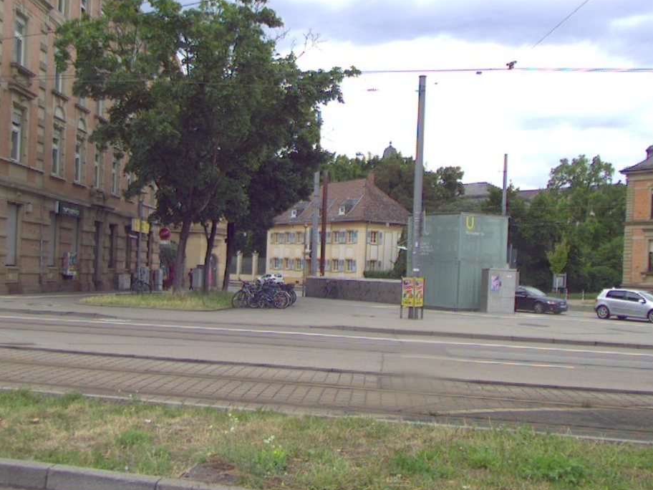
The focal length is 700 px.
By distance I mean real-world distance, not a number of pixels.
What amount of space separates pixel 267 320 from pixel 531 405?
11.0m

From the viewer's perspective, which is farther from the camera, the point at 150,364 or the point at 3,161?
the point at 3,161

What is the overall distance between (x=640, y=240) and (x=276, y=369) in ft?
198

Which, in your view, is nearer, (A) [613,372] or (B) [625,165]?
(A) [613,372]

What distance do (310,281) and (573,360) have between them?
32498mm

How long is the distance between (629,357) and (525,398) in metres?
6.61

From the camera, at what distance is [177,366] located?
29.8 feet

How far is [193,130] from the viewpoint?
24597 millimetres

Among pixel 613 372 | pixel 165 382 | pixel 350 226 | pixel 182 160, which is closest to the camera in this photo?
pixel 165 382

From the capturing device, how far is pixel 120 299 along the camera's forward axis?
73.1ft

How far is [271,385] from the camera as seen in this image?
26.8 ft

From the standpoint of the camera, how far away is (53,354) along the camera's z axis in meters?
9.34

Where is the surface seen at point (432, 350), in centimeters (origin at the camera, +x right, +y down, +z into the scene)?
(187, 184, 1307)

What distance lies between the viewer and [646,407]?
27.1 ft

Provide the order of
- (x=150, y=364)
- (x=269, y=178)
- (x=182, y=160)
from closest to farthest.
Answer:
(x=150, y=364) < (x=182, y=160) < (x=269, y=178)

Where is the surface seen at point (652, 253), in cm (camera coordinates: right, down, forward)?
(2238, 60, 5256)

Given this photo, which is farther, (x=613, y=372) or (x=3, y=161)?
(x=3, y=161)

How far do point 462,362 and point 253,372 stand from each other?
13.0ft

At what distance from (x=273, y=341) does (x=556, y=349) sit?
5820 mm

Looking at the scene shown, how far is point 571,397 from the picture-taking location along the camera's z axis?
28.5 ft

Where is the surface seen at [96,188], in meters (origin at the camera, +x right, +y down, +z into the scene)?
(-12.10, -2.88, 35.86)

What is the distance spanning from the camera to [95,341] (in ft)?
36.4

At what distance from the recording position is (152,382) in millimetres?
7816
